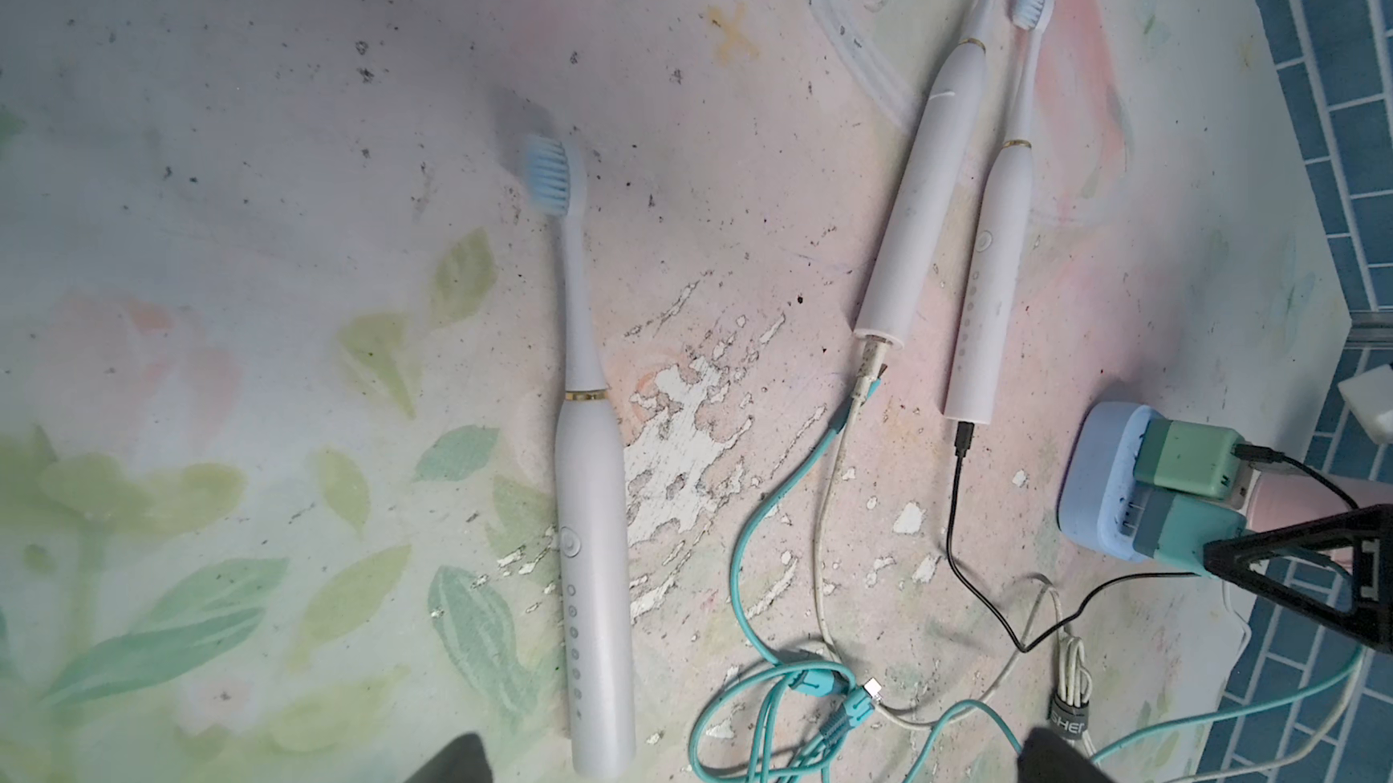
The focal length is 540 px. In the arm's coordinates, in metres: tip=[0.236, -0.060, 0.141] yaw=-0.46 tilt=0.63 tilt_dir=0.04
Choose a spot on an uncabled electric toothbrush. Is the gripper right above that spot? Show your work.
Uncabled electric toothbrush: pixel (590, 470)
Where the gripper would land: (582, 539)
Offset right in the image: about 0.004 m
Offset up in the image: about 0.022 m
Image right, in the arm's axes = (cos(yaw), sin(yaw)) = (cos(-0.46), sin(-0.46)) = (0.896, -0.444)
Image up, in the arm's axes = (-sin(yaw), cos(yaw)) = (0.444, 0.896)
Move = offset right * image right + offset up * image up = 0.004 * (0.896, -0.444) + 0.022 * (0.444, 0.896) = (0.013, 0.018) m
Target = tip + move = (0.236, -0.060) + (0.013, 0.018) = (0.249, -0.042) m
Distance to move = sqrt(0.013^2 + 0.018^2) = 0.022 m
Lined up (within 0.02 m)? 0.022 >= 0.02, so no
